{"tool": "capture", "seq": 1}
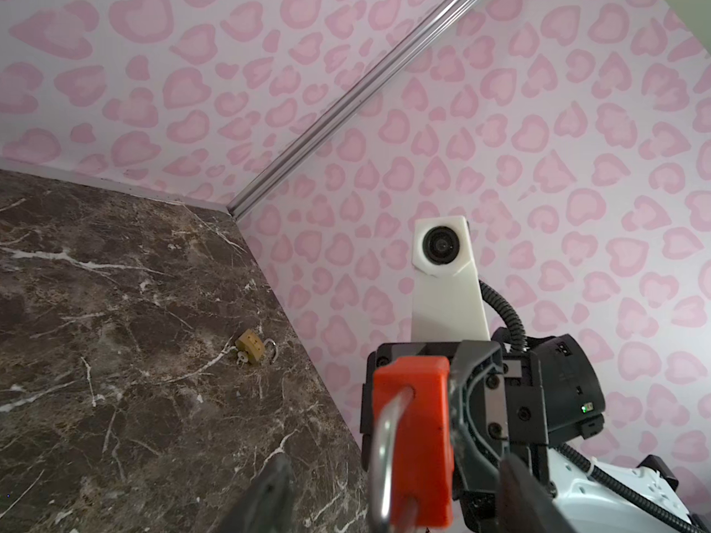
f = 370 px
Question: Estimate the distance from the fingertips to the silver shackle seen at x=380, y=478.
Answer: 8 millimeters

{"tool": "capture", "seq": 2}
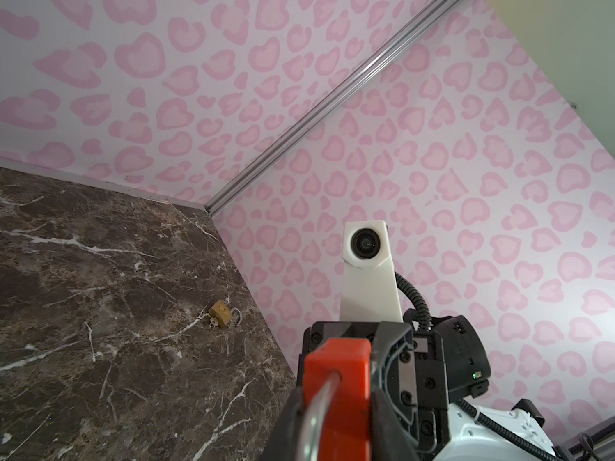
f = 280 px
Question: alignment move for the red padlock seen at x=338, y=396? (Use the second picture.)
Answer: 2 millimeters right / 11 millimeters up

